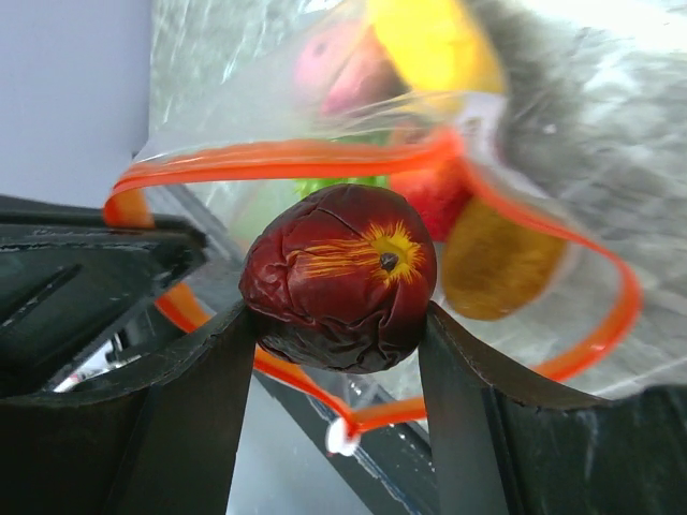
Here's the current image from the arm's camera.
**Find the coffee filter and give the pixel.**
I can't tell, because I don't see any coffee filter.

